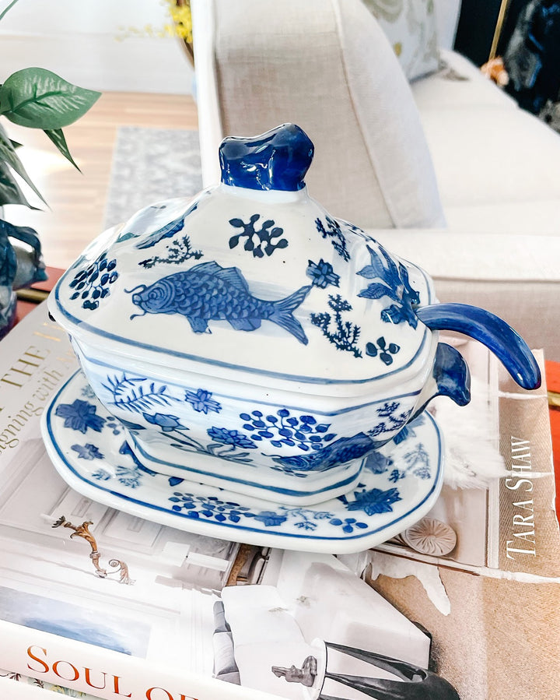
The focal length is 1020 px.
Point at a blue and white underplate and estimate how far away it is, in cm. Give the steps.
Location: (240, 515)
Edges: (50, 455), (427, 508)
Apparent size = sqrt((427 - 50)^2 + (508 - 455)^2) = 381 px
True size ≈ 20.2 cm
Distance from the camera = focal length * true size / apparent size = 1020 * 20.2 / 381 = 54.1 cm
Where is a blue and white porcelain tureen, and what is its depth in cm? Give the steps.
Location: (263, 334)
Edges: (57, 287), (535, 385)
Apparent size = sqrt((535 - 57)^2 + (385 - 287)^2) = 488 px
True size ≈ 23.7 cm
Distance from the camera = focal length * true size / apparent size = 1020 * 23.7 / 488 = 49.5 cm
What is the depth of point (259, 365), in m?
0.473
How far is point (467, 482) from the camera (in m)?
0.591
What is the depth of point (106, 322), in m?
0.493
